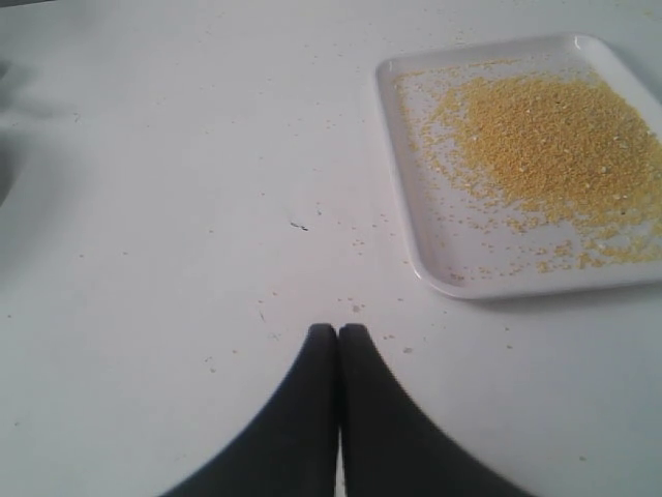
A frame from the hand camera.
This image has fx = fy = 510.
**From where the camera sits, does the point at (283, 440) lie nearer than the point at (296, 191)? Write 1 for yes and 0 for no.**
1

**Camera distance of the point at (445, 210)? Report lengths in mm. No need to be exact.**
320 mm

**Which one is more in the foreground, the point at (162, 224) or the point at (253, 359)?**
the point at (253, 359)

